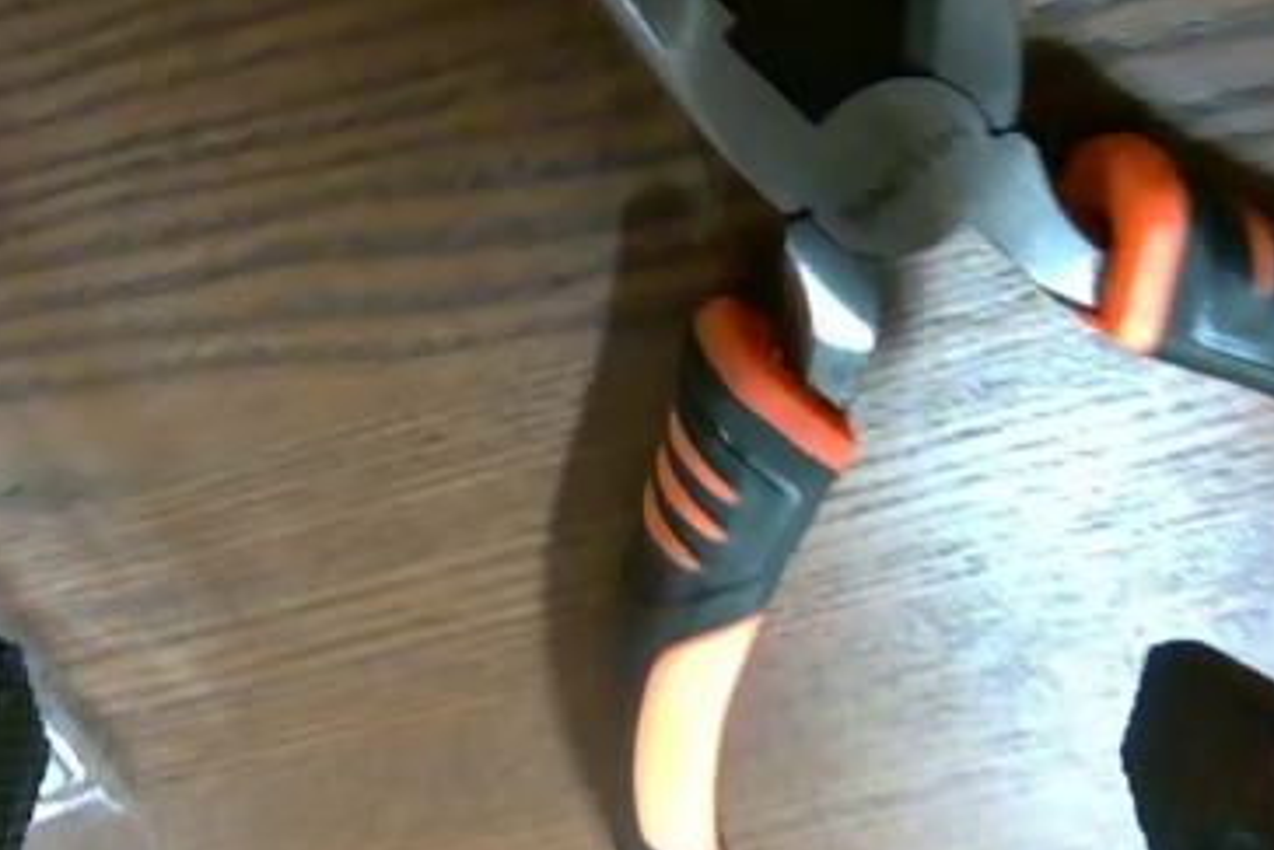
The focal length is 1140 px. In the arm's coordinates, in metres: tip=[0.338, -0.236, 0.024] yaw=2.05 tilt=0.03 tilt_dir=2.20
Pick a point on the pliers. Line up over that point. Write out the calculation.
Pliers: at (1153, 250)
Spot straight below the gripper: (569, 478)
Offset right in the picture ≈ 0.049 m
Offset up in the picture ≈ 0.034 m
Picture right, in the arm's axes = (cos(yaw), sin(yaw)) = (cos(2.05), sin(2.05)) = (-0.461, 0.887)
Picture up, in the arm's axes = (-sin(yaw), cos(yaw)) = (-0.887, -0.461)
Move = offset right × picture right + offset up × picture up = 0.049 × (-0.461, 0.887) + 0.034 × (-0.887, -0.461) = (-0.053, 0.028) m
Target = tip + move = (0.338, -0.236) + (-0.053, 0.028) = (0.285, -0.208) m
Length of the move = √((-0.053)² + 0.028²) = 0.060 m
Lined up to begin with (within 0.02 m)? 0.060 ≥ 0.02, so no
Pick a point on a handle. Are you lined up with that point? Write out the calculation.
Handle: at (1230, 299)
Spot straight below the gripper: (569, 478)
Offset right in the picture ≈ 0.056 m
Offset up in the picture ≈ 0.030 m
Picture right, in the arm's axes = (cos(yaw), sin(yaw)) = (cos(2.05), sin(2.05)) = (-0.461, 0.887)
Picture up, in the arm's axes = (-sin(yaw), cos(yaw)) = (-0.887, -0.461)
Move = offset right × picture right + offset up × picture up = 0.056 × (-0.461, 0.887) + 0.030 × (-0.887, -0.461) = (-0.052, 0.036) m
Target = tip + move = (0.338, -0.236) + (-0.052, 0.036) = (0.286, -0.200) m
Length of the move = √((-0.052)² + 0.036²) = 0.063 m
Lined up (within 0.02 m)? 0.063 ≥ 0.02, so no
